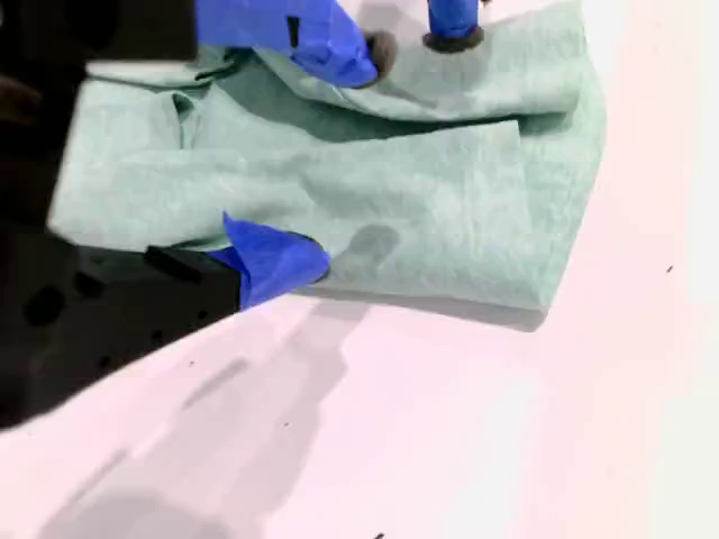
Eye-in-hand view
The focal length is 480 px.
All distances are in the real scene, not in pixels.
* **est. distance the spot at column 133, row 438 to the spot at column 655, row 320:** 18 cm
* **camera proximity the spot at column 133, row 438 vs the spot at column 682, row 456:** the spot at column 682, row 456
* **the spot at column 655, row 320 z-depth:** 17 cm
